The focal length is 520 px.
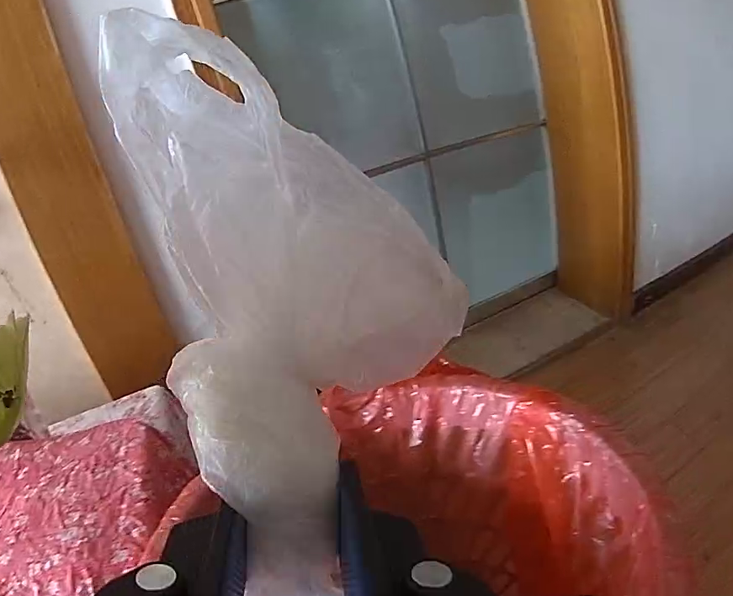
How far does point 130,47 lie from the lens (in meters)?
0.10

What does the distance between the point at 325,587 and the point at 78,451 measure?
34.0 centimetres

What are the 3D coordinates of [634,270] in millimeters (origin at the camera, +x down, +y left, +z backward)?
(-98, -821, -1439)

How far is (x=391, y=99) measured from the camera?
1.27m

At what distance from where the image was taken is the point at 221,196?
0.11 m

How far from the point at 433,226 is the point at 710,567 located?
111.5 centimetres

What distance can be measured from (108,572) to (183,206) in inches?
10.04

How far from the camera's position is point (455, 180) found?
4.682 feet

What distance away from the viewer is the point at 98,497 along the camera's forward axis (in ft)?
1.01

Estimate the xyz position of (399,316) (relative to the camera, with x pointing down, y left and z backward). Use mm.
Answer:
(5, -8, -127)

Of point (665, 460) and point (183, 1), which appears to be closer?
point (183, 1)

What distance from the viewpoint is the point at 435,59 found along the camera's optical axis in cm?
127.2

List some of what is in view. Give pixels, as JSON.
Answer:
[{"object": "clear bag", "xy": [286, 238]}]

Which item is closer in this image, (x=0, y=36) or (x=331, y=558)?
(x=331, y=558)

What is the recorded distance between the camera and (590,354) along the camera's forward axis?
1402mm

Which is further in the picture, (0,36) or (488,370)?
(488,370)

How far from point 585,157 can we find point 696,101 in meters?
0.50

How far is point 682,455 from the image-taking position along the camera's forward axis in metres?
1.02
